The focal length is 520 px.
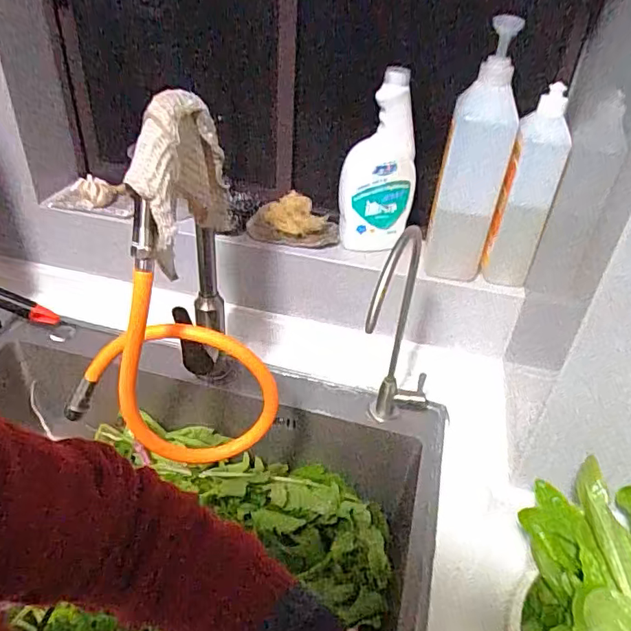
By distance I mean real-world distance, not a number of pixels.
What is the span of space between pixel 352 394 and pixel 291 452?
0.127m

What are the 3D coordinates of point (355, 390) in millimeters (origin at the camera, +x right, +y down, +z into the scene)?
(60, 110, 773)

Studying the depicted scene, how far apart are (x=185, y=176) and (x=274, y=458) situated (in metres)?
0.449

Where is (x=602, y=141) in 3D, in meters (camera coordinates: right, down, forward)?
(0.329, -0.200, 0.598)

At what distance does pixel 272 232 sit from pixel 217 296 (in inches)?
5.84

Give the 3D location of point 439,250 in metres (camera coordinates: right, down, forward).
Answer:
(0.167, -0.087, 0.701)

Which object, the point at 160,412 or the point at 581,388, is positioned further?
the point at 160,412

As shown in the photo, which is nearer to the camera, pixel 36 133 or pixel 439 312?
pixel 439 312

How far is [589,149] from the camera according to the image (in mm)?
604

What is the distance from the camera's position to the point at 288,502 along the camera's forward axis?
0.744 m

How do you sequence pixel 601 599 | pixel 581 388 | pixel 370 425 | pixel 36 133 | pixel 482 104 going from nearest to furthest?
1. pixel 601 599
2. pixel 581 388
3. pixel 482 104
4. pixel 370 425
5. pixel 36 133

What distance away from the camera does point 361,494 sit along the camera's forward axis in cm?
76.2

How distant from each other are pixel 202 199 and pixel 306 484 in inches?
17.62

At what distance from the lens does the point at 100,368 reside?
23.18 inches

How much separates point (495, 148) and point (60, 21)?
2.051 ft

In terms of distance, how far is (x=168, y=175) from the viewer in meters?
0.440

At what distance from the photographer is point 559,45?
596mm

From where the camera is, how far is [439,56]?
0.575m

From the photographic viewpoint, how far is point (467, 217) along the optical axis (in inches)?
26.53

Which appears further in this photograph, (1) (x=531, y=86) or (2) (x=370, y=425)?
(2) (x=370, y=425)

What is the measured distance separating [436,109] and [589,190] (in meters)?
0.207

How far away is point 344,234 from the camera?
2.450 ft

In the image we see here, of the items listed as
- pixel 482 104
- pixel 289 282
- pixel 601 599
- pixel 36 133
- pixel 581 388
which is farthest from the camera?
pixel 36 133
